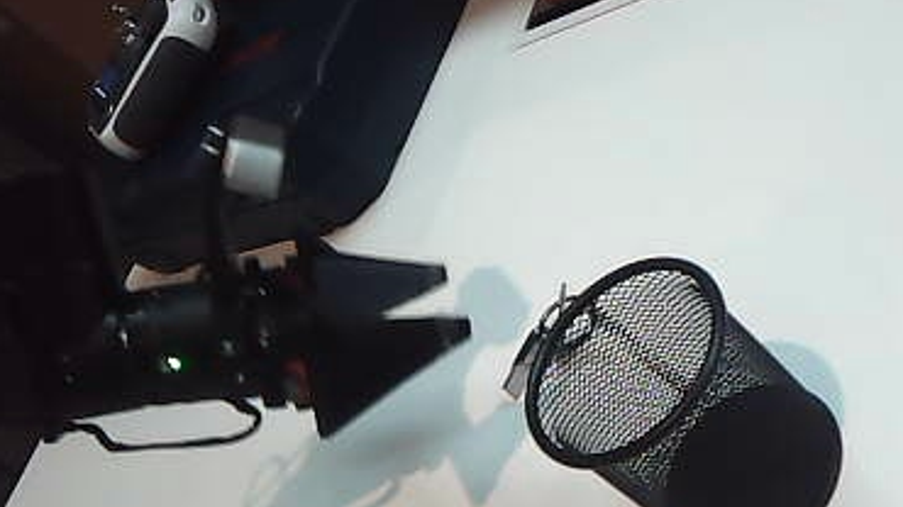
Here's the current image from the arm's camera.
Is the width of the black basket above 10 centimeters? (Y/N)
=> N
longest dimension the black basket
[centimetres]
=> 12.9 centimeters
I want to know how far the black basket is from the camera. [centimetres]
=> 46.0 centimeters
